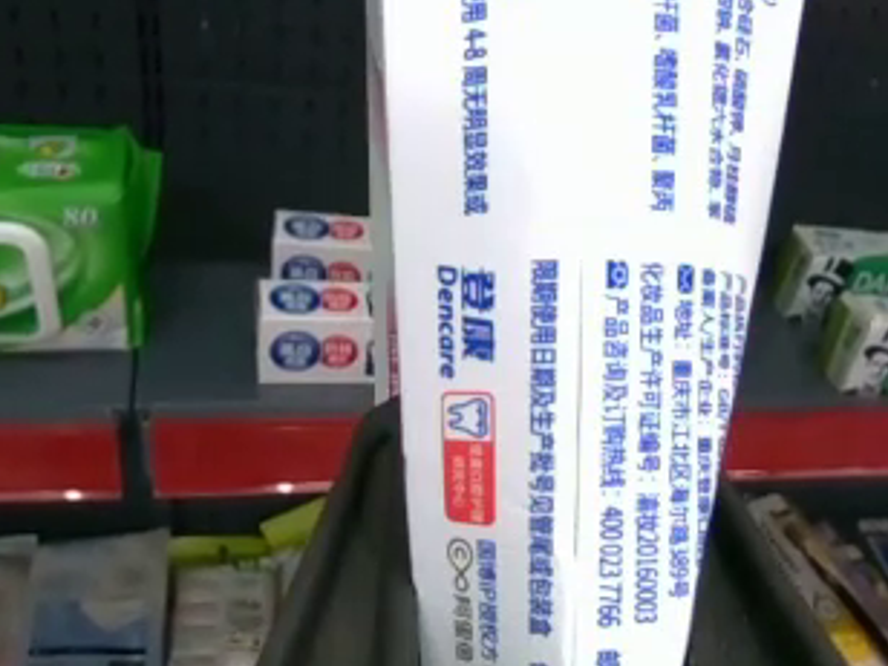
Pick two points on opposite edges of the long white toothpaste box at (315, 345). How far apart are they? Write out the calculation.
Physical size ≈ 5.4 cm
Edge pixels: (315, 281), (315, 382)
Size in the image = 382 - 281 = 101 px
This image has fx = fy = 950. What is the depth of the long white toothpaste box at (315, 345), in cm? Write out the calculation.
Depth = focal length * physical size / size in the image = 950 * 5.4 / 101 = 50.8 cm
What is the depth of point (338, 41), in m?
0.679
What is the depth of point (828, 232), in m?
0.630
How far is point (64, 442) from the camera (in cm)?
48.6
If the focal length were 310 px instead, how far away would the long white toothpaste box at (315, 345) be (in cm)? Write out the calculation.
Depth = focal length * physical size / size in the image = 310 * 5.4 / 101 = 16.6 cm
